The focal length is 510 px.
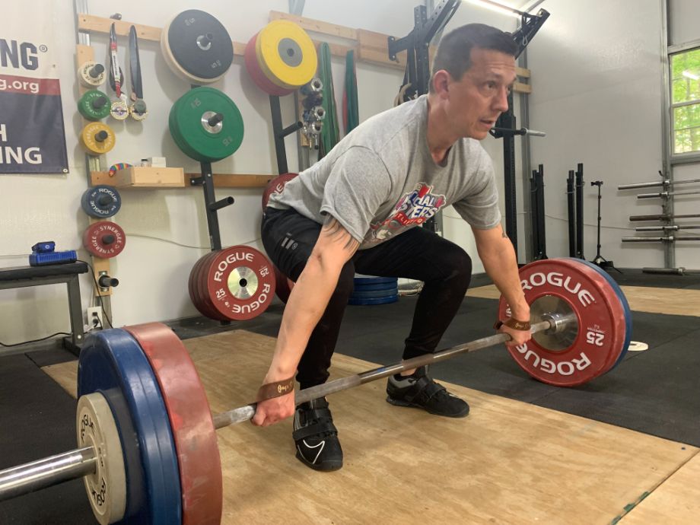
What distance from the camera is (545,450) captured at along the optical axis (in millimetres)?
1229

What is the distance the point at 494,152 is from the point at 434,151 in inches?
174

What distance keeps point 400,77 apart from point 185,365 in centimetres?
418

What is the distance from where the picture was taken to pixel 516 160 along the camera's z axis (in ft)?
18.7

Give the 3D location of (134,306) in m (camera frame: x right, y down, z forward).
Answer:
(-1.35, 0.27, 3.19)

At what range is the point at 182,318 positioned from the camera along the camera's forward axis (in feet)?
11.1

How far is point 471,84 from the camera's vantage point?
3.61 ft

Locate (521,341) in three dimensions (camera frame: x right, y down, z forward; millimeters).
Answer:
(494, 227, 1470)

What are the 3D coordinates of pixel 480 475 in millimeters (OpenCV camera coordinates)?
(288, 470, 1128)

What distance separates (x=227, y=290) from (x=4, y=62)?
5.54 feet

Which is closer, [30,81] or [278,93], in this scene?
[30,81]

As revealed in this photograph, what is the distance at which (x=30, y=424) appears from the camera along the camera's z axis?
62.7 inches

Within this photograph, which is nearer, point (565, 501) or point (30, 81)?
point (565, 501)

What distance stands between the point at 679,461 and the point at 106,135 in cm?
298

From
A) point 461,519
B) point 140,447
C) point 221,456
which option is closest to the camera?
point 140,447

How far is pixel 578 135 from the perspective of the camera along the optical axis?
5312mm

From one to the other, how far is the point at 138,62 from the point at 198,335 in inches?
65.1

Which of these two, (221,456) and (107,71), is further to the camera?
(107,71)

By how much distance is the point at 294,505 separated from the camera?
105 cm

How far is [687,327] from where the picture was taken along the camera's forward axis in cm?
246

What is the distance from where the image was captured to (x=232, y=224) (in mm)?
3555

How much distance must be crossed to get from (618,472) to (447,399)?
49 centimetres

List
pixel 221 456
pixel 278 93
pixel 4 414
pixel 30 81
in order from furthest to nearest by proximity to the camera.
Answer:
pixel 278 93, pixel 30 81, pixel 4 414, pixel 221 456
